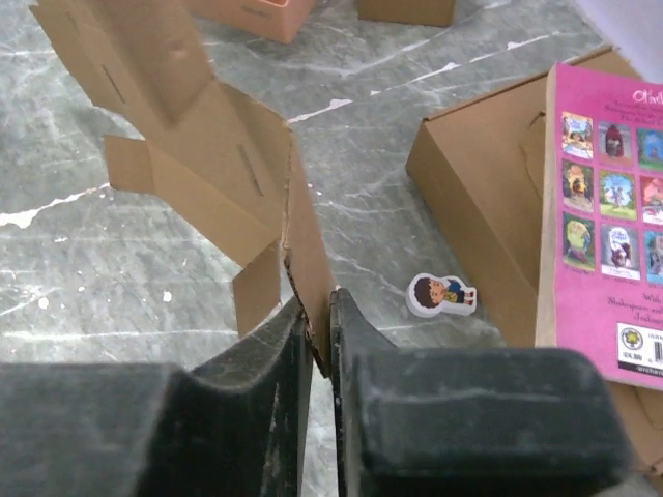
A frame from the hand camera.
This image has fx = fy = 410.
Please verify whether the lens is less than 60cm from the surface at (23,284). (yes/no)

Yes.

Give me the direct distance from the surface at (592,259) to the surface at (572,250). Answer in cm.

1.1cm.

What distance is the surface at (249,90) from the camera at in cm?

38.8cm.

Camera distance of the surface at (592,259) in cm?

22.1cm.

